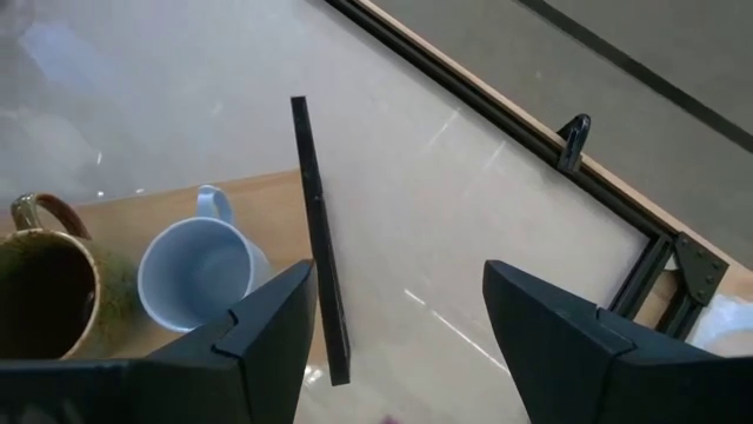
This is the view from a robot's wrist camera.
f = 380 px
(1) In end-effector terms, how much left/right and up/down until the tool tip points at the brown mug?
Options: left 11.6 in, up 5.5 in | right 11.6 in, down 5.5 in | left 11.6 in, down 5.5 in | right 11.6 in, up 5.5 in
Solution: left 11.6 in, down 5.5 in
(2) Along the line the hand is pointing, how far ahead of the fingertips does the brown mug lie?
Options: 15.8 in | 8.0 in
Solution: 8.0 in
